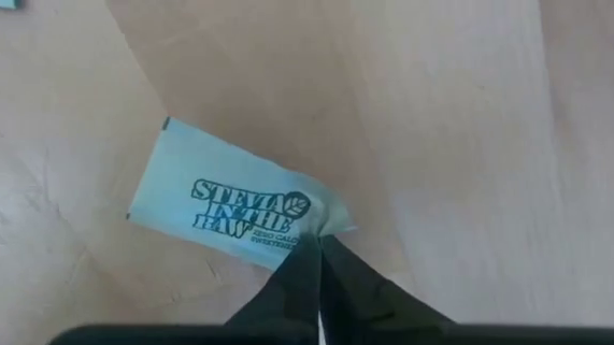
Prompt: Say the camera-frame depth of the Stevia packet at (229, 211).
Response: 10.2 centimetres.

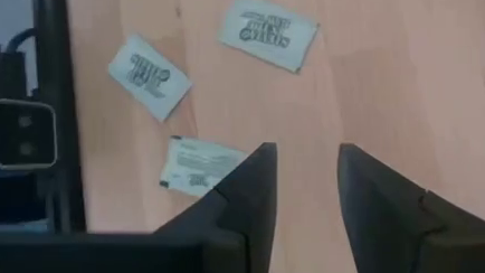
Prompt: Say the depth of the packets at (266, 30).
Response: 23.7 centimetres.

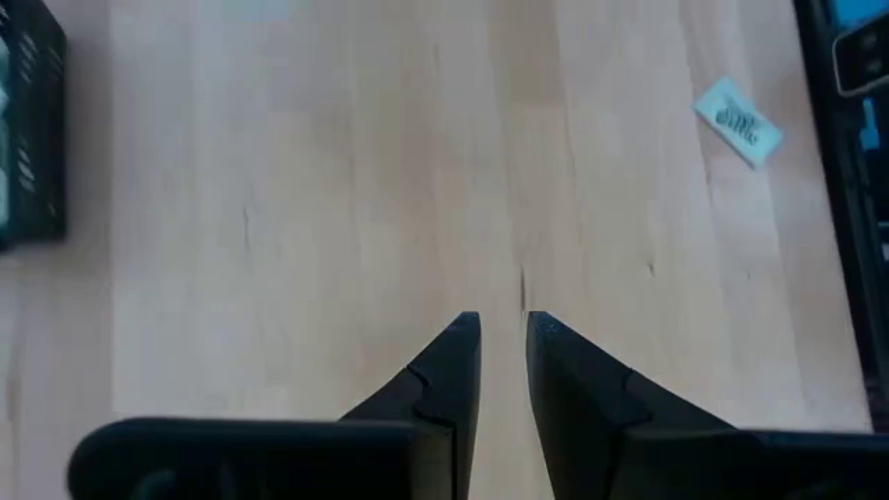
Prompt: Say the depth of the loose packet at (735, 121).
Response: 31.1 centimetres.

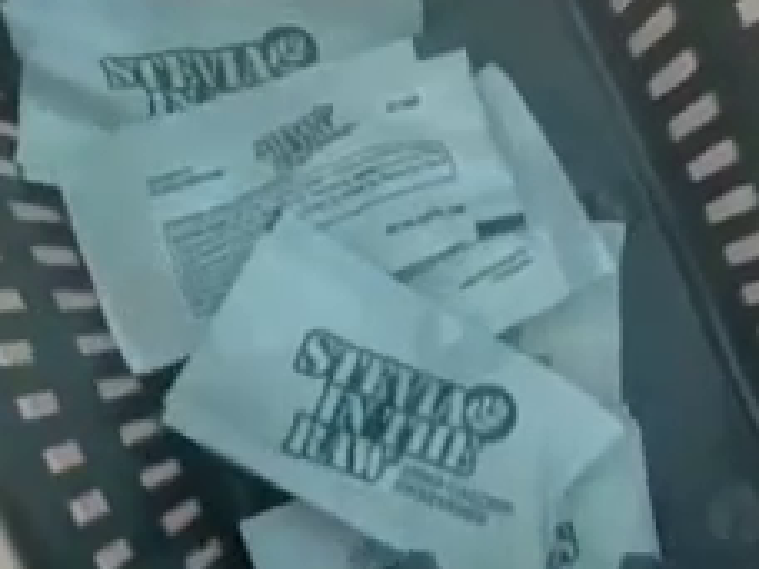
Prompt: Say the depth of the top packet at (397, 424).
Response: 16.0 centimetres.

